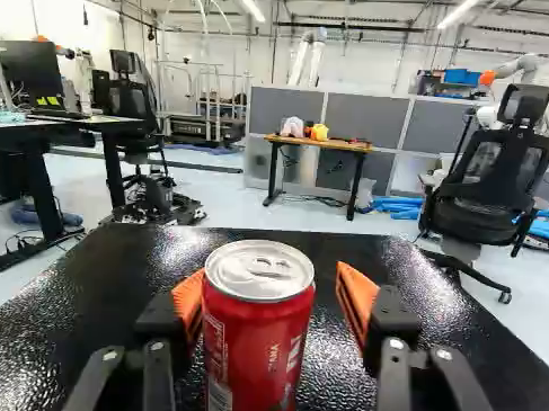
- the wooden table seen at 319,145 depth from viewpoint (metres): 2.432
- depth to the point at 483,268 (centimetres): 197.1
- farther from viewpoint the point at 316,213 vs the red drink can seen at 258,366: point at 316,213
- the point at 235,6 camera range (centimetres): 657.7
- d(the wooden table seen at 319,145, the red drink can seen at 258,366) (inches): 95.0
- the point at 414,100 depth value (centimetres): 267.1
